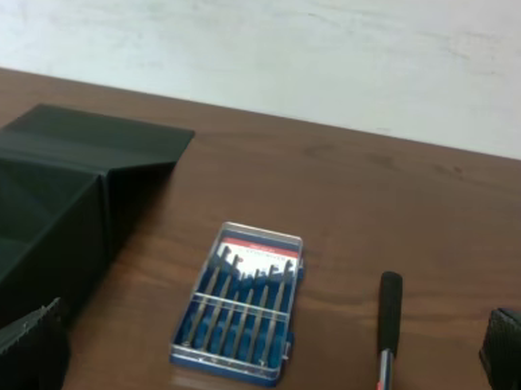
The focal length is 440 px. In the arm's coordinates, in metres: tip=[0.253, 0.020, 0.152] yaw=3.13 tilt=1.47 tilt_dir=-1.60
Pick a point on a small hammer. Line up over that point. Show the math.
Small hammer: at (387, 335)
Going straight down, the gripper lands: below the image
Offset right in the image ≈ 0.098 m
Offset up in the image ≈ 0.148 m
Image right, in the arm's axes = (cos(yaw), sin(yaw)) = (cos(3.13), sin(3.13)) = (-1.000, 0.012)
Image up, in the arm's axes = (-sin(yaw), cos(yaw)) = (-0.012, -1.000)
Move = offset right × image right + offset up × image up = 0.098 × (-1.000, 0.012) + 0.148 × (-0.012, -1.000) = (-0.100, -0.147) m
Target = tip + move = (0.253, 0.020) + (-0.100, -0.147) = (0.153, -0.127) m
Length of the move = √((-0.100)² + (-0.147)²) = 0.178 m
Lined up before the move (within 0.02 m)? 0.178 ≥ 0.02, so no
